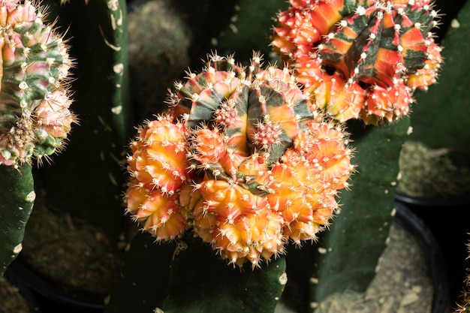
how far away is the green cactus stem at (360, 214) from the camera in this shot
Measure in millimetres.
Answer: 242 mm
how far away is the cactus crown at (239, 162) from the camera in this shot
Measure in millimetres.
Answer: 182 mm
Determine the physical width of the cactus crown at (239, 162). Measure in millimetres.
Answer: 45 mm
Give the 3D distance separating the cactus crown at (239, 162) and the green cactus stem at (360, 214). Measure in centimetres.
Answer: 7.0 cm
